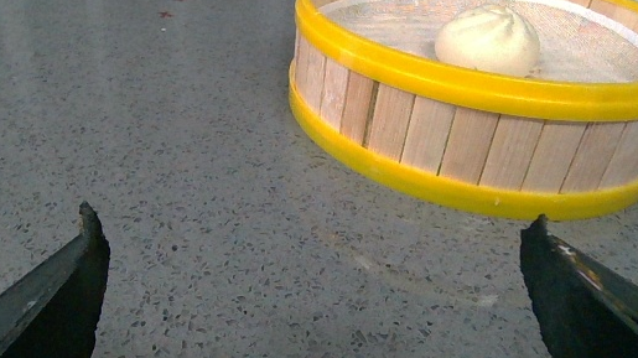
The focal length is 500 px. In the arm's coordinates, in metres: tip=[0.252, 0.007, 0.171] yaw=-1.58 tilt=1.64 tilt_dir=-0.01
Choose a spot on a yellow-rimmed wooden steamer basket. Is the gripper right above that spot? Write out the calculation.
Yellow-rimmed wooden steamer basket: pixel (502, 145)
Going straight down, the gripper lands: below the picture
Error right in the picture: about 0.093 m
Error up in the picture: about 0.105 m
Picture right, in the arm's axes = (cos(yaw), sin(yaw)) = (cos(-1.58), sin(-1.58)) = (-0.009, -1.000)
Picture up, in the arm's axes = (-sin(yaw), cos(yaw)) = (1.000, -0.009)
Move = error right * picture right + error up * picture up = 0.093 * (-0.009, -1.000) + 0.105 * (1.000, -0.009) = (0.104, -0.094) m
New position = tip + move = (0.252, 0.007) + (0.104, -0.094) = (0.356, -0.087) m
Distance to move = sqrt(0.104^2 + (-0.094)^2) = 0.140 m
Lined up (within 0.02 m)? 0.140 >= 0.02, so no
